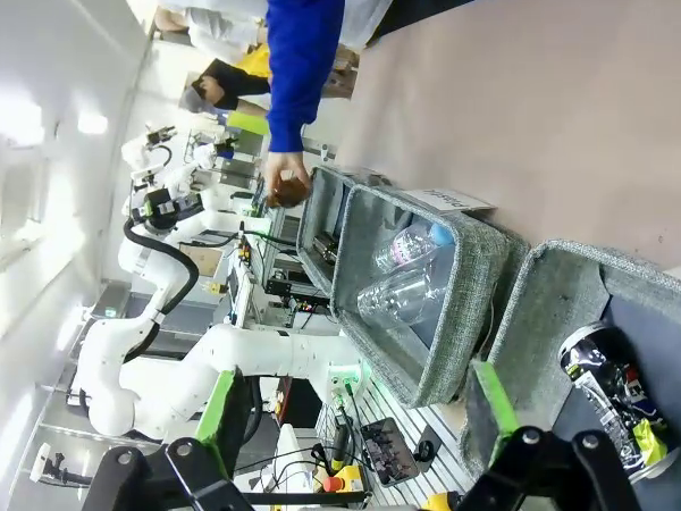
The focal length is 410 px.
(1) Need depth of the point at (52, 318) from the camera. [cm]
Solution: 323.7 centimeters
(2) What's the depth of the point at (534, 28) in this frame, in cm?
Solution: 43.5 centimeters
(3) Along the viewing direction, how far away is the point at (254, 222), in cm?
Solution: 233.9 centimeters
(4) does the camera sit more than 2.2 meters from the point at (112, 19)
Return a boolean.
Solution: true
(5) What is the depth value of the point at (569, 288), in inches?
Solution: 12.9 inches
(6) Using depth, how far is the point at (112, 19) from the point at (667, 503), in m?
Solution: 4.599 meters
